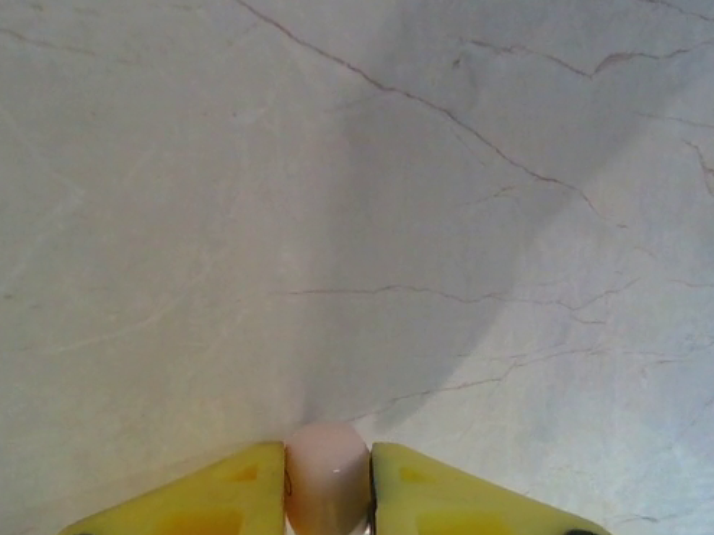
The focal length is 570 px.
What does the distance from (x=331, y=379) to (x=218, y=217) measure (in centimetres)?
3.7

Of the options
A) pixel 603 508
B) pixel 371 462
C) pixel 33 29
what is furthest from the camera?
pixel 603 508

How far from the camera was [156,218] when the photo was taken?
0.243 feet

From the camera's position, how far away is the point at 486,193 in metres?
0.105

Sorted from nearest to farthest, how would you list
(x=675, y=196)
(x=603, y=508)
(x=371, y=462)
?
(x=371, y=462)
(x=675, y=196)
(x=603, y=508)

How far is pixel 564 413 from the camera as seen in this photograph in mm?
141

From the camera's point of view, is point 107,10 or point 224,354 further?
point 224,354

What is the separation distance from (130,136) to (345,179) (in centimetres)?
3.3

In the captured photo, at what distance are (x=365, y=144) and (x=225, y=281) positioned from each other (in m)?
0.030

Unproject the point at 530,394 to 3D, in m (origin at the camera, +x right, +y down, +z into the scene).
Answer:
(0.039, 0.029, 0.131)

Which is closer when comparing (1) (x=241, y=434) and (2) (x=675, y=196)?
(1) (x=241, y=434)

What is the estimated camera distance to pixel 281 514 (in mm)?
72

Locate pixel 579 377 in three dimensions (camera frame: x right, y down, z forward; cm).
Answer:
(5.3, 2.6, 13.9)

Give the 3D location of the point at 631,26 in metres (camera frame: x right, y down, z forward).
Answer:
(0.053, -0.047, 0.112)

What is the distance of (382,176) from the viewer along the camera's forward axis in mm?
92

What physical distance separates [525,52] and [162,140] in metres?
0.065

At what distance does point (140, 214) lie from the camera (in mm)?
73

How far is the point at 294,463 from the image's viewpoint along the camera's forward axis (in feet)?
0.294

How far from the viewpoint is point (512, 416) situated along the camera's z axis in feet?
0.427

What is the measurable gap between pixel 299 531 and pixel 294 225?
4.8cm

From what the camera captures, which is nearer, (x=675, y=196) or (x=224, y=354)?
(x=224, y=354)

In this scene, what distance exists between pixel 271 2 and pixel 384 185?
33 mm

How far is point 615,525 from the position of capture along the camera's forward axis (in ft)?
0.574
